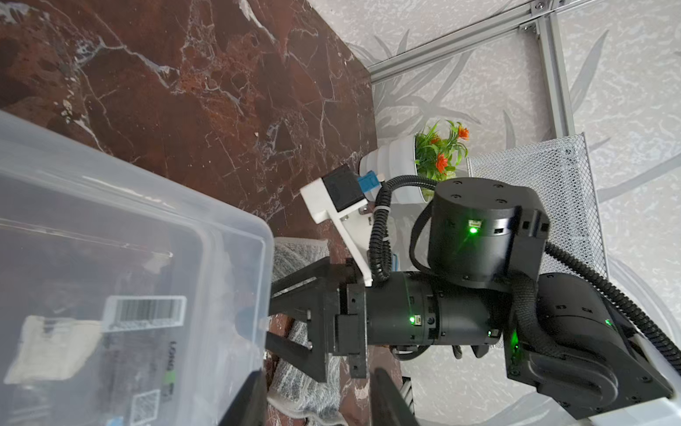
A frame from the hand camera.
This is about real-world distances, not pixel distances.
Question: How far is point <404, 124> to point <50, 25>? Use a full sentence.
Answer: The direct distance between point <404, 124> and point <50, 25> works out to 694 mm.

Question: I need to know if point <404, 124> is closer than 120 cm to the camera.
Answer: Yes

